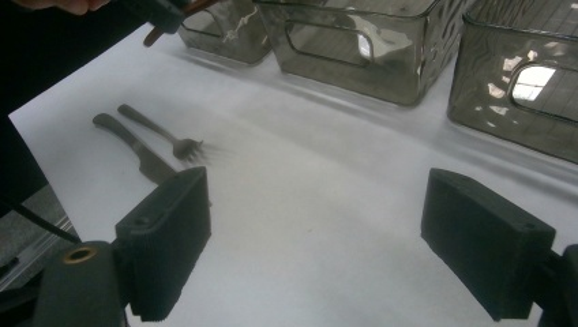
**Question:** Under 28 centimeters from the camera, pixel (274,218)?
**Answer:** yes

**Question:** distance from camera to pixel (237,307)? Tell me briefly.
**Answer:** 18.1 centimeters, roughly.

**Question:** Does pixel (261,149) lie farther from the camera than pixel (67,87)?
**Answer:** no

**Question:** Find which of pixel (353,57) and pixel (326,305) lies farther from the camera. Tell me briefly.
**Answer:** Looks like pixel (353,57).

**Question:** Estimate, in the real 3D scene, the distance from pixel (261,149) to pixel (333,169). Tell me briefly.
**Answer:** The distance is about 6.7 centimeters.

**Question:** What distance is pixel (333,169) from the camera at? Tell me briefly.
**Answer:** 22.1 centimeters from the camera.

